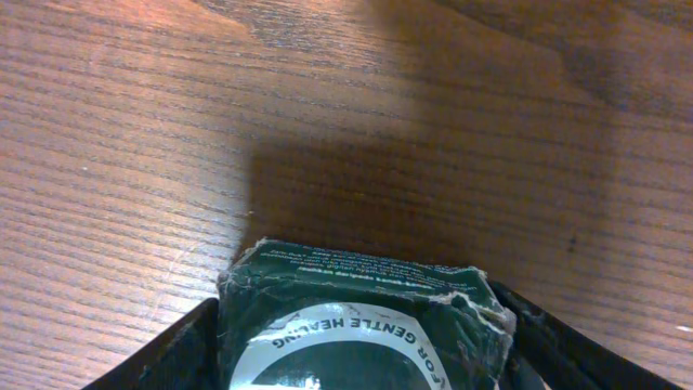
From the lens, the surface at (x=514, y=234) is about 9.6 cm away.
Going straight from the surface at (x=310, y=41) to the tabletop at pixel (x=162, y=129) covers 4.8 cm.
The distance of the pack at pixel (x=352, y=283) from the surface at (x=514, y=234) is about 4.8 cm.
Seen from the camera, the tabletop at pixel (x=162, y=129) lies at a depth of 9.9 cm.
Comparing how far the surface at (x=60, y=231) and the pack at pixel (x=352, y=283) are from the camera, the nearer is the pack at pixel (x=352, y=283).
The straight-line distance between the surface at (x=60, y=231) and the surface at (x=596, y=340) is 16.0 cm.
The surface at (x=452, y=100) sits 9.2 cm from the camera.
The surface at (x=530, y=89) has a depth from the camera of 9.1 cm.
